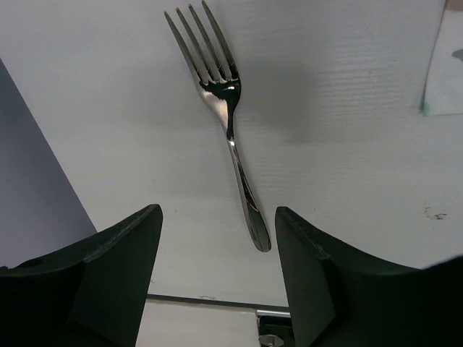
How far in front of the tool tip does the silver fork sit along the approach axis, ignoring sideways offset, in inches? 2.6
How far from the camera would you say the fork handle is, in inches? 8.8
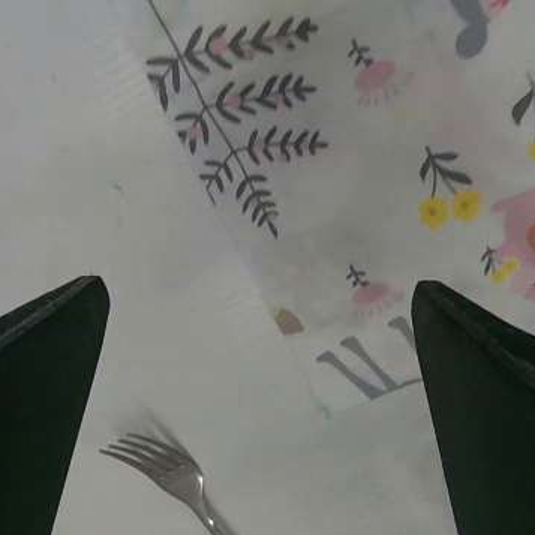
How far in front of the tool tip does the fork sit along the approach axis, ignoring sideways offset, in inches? 0.7
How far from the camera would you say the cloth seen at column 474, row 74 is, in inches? 9.6
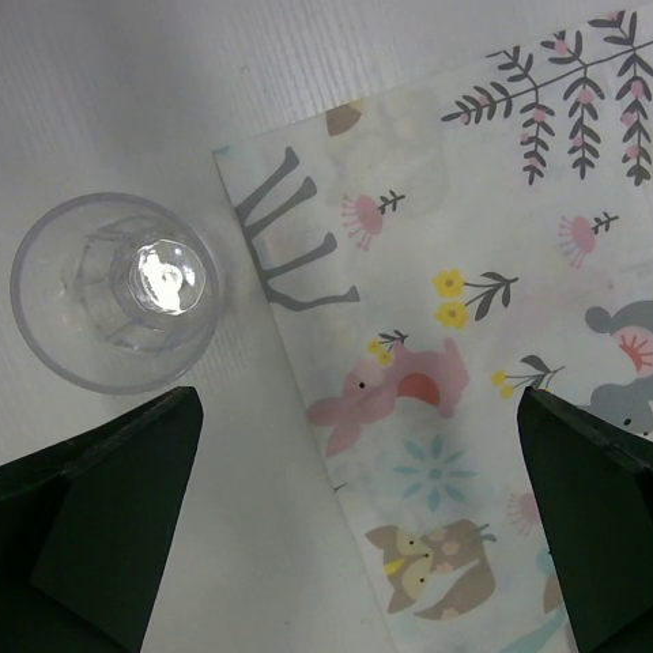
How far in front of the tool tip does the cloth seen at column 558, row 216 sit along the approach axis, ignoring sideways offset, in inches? 4.5
